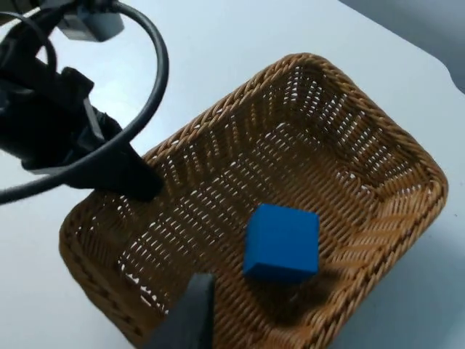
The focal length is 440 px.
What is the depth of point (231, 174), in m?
0.465
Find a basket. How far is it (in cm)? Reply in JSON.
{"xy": [384, 174], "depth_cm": 43.8}
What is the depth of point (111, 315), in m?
0.297
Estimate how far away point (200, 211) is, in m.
0.440
